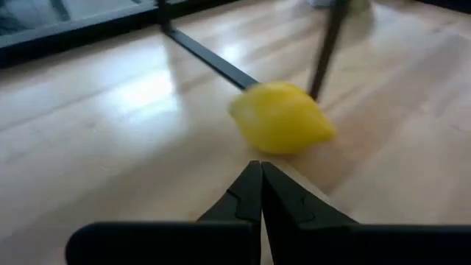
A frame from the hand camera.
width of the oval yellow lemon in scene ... 45 mm.
